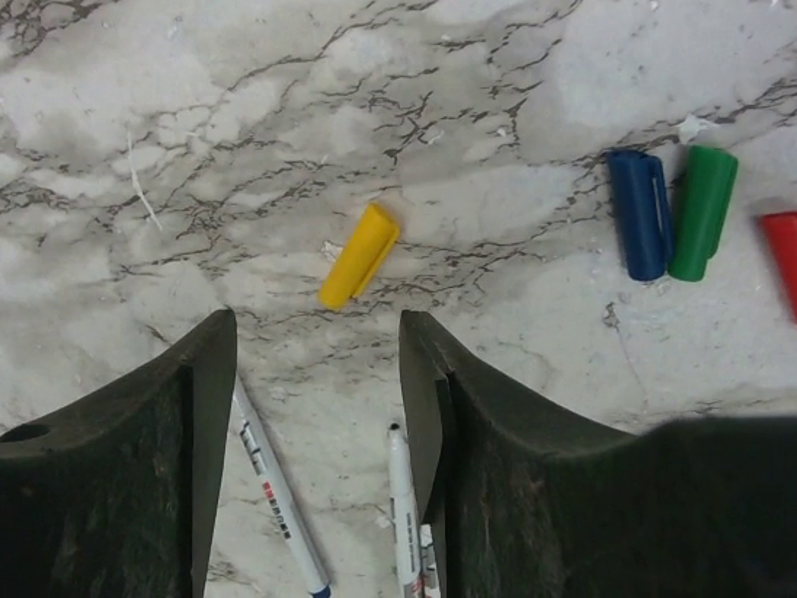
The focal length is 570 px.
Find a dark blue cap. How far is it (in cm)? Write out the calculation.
Location: (637, 176)
Edge pixels: (631, 150), (654, 280)
Size in the image = sqrt((654 - 631)**2 + (280 - 150)**2) = 132 px
True size ~ 4.2 cm
Distance = focal length * true size / size in the image = 570 * 4.2 / 132 = 18.1 cm
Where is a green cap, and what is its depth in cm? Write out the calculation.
Location: (709, 179)
Edge pixels: (690, 281), (715, 148)
Size in the image = sqrt((715 - 690)**2 + (281 - 148)**2) = 135 px
True size ~ 4.1 cm
Distance = focal length * true size / size in the image = 570 * 4.1 / 135 = 17.3 cm
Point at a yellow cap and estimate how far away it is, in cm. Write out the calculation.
Location: (373, 240)
Edge pixels: (332, 308), (387, 213)
Size in the image = sqrt((387 - 332)**2 + (308 - 213)**2) = 110 px
True size ~ 4.1 cm
Distance = focal length * true size / size in the image = 570 * 4.1 / 110 = 21.2 cm
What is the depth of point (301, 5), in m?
0.189
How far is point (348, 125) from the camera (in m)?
0.198
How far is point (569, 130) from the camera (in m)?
0.182
